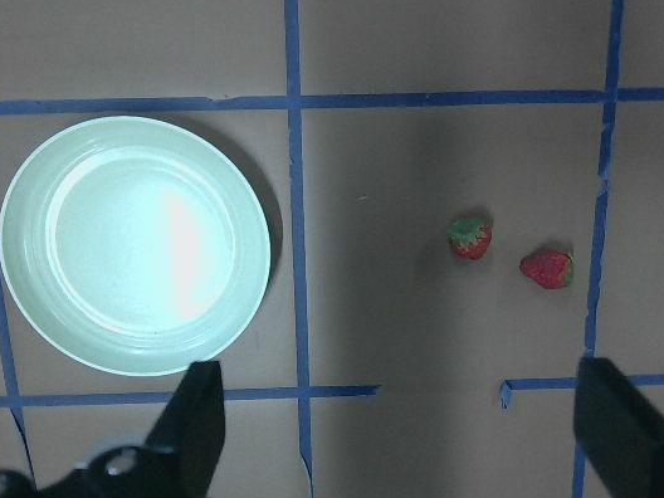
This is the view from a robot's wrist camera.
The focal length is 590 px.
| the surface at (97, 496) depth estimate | 9.7 centimetres |
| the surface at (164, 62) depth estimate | 42.6 centimetres |
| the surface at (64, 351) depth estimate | 46.0 centimetres |
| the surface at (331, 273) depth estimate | 46.6 centimetres |
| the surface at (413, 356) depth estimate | 48.4 centimetres |
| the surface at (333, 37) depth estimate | 42.1 centimetres |
